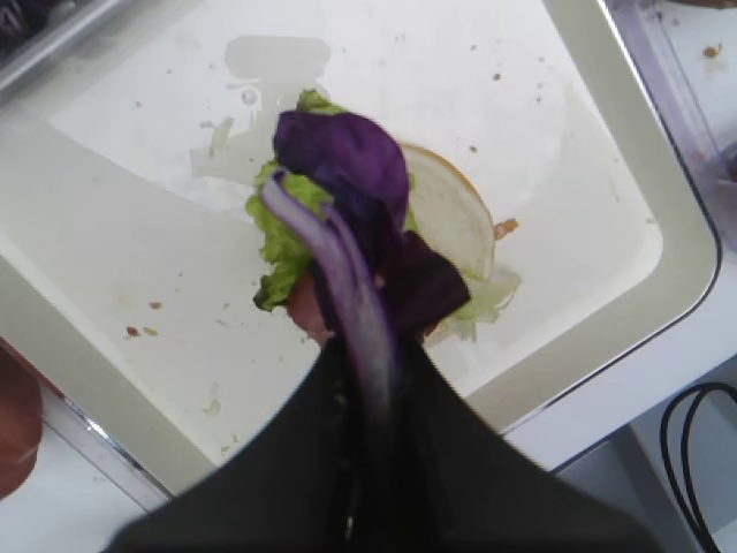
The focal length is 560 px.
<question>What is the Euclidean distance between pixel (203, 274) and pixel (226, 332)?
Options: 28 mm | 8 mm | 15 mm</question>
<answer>28 mm</answer>
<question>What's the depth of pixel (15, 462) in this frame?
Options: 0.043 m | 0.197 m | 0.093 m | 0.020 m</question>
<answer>0.197 m</answer>
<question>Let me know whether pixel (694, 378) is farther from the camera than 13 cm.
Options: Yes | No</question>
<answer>Yes</answer>
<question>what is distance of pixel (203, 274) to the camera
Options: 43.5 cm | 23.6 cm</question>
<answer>23.6 cm</answer>
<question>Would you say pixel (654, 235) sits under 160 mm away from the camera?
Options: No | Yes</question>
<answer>No</answer>
